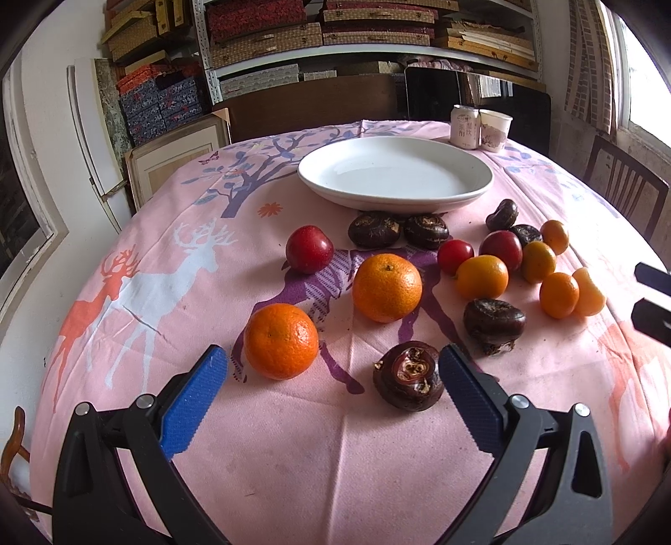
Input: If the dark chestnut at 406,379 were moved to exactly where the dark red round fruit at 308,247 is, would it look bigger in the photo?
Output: no
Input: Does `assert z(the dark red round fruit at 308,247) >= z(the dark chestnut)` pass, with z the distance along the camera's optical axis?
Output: yes
